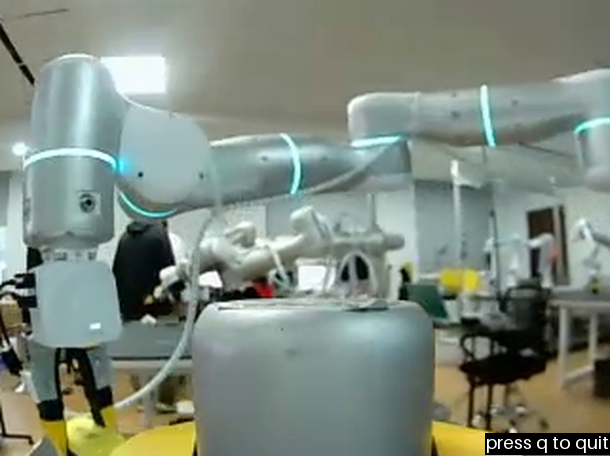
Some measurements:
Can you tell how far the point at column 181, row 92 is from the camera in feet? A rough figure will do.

11 feet

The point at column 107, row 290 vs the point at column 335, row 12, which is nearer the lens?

The point at column 107, row 290

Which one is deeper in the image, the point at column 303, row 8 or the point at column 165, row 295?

The point at column 303, row 8

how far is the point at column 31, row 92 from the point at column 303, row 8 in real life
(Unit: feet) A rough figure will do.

8 feet

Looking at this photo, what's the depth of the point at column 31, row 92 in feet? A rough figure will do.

9 feet

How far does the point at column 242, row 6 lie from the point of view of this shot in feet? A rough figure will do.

7 feet

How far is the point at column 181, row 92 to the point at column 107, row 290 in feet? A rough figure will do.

11 feet

